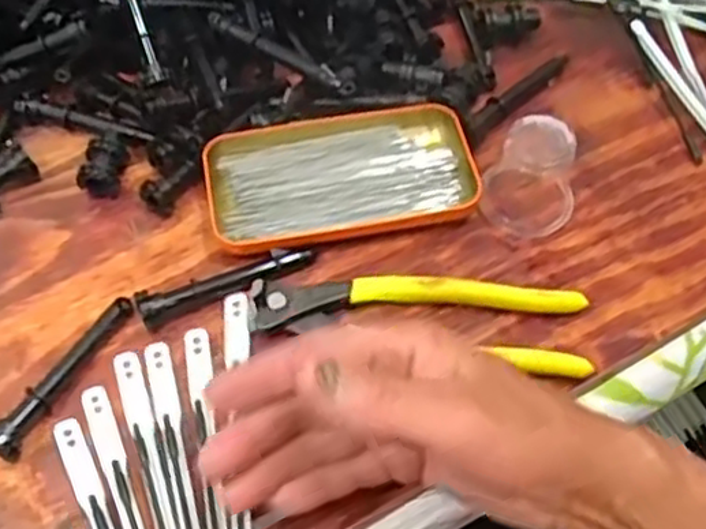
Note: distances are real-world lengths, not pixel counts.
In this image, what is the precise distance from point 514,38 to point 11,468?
37.9cm

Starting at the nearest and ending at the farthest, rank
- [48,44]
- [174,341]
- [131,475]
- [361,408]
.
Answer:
[361,408], [131,475], [174,341], [48,44]

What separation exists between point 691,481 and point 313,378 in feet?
0.486

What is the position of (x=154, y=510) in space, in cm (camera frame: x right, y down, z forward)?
(-8.7, 10.8, 37.1)

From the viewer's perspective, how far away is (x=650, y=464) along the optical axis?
0.321 metres

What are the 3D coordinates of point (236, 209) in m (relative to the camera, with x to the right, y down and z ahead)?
(-0.063, -0.030, 0.463)

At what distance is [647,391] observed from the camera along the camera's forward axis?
43.8 centimetres

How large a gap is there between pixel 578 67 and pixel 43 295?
34.1cm

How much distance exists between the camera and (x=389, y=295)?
0.429 m

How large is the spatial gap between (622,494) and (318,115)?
0.276 meters

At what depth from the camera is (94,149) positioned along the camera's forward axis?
46.9cm

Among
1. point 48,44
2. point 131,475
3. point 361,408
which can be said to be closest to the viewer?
point 361,408

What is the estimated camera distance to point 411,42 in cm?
51.9

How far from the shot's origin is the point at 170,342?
1.399 feet

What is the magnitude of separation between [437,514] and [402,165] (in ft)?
0.631

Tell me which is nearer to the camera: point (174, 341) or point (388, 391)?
point (388, 391)

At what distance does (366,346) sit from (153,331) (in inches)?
5.49

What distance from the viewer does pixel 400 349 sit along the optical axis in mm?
334

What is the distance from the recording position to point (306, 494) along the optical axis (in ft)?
1.148

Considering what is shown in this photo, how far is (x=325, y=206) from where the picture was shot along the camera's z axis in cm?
47.0

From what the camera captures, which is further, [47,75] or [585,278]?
[47,75]

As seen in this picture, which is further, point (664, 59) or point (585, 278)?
point (664, 59)

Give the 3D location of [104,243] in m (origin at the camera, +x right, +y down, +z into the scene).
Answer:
(-0.136, -0.012, 0.461)
